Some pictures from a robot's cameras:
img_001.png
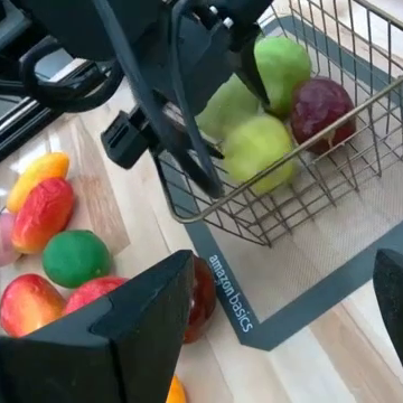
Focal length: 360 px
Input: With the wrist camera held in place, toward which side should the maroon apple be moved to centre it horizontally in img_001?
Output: Left.
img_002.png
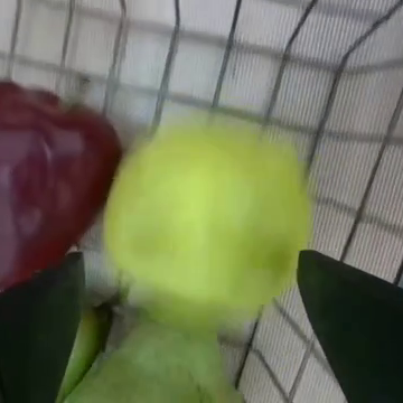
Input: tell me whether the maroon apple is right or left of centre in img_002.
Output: Left.
